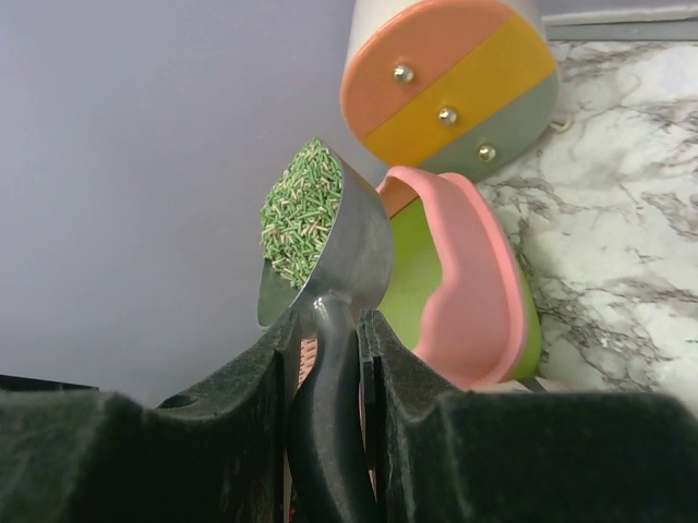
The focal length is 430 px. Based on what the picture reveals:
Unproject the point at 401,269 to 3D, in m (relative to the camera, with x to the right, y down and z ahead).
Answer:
(0.076, 0.009, 0.643)

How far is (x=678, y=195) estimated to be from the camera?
15.41 inches

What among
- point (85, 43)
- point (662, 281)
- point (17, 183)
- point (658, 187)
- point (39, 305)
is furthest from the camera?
point (39, 305)

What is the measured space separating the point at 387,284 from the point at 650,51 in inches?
19.47

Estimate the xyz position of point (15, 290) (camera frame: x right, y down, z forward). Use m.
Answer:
(-0.519, 0.042, 0.657)

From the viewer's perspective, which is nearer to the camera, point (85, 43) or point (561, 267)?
point (561, 267)

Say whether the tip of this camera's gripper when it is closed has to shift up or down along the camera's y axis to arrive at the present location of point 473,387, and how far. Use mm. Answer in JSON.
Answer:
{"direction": "down", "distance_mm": 92}

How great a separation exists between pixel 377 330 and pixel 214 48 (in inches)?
24.53

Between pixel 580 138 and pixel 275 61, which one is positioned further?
pixel 275 61

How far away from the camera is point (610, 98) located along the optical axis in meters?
0.49

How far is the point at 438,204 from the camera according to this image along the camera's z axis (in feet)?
1.39

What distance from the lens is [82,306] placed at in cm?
70.7

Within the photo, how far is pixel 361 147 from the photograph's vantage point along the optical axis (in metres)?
0.75

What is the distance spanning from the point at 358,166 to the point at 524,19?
1.308 feet

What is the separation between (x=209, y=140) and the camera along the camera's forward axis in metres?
0.66

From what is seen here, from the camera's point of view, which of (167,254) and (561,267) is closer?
(561,267)

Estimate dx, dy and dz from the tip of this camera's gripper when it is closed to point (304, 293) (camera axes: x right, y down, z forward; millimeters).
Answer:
(-10, -7, 8)

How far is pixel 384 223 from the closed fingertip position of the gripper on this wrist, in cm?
5.4

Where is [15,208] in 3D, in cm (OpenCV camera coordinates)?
(-48.1, -7.9, 60.8)

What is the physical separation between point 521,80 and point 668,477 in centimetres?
49.2

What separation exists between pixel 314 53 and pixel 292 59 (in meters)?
0.04

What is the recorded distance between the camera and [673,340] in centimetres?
35.1

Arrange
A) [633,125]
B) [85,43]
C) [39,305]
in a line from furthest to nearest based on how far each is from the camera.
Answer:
[39,305] > [85,43] > [633,125]

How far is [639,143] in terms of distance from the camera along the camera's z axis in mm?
439

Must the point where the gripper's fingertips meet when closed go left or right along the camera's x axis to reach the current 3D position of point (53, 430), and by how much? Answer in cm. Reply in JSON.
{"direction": "left", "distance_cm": 1.6}

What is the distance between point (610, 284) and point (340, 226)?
0.35 m

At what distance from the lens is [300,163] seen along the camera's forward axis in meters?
0.23
